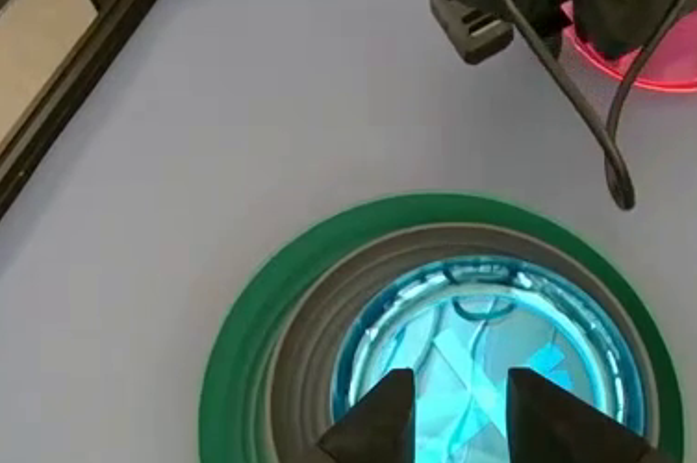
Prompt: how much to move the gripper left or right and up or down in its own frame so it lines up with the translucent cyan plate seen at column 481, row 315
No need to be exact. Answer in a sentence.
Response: To center the translucent cyan plate seen at column 481, row 315 on the tool axis, the gripper moves 33 millimetres right and 73 millimetres down.

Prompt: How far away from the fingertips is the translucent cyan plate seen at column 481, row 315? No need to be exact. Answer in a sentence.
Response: Measured from the fingertips, the translucent cyan plate seen at column 481, row 315 is 225 millimetres away.

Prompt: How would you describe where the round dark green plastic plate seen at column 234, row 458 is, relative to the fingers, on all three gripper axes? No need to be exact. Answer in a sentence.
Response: The end effector reaches the round dark green plastic plate seen at column 234, row 458 with its fingertips after moving 97 millimetres left, 132 millimetres down and 162 millimetres forward.

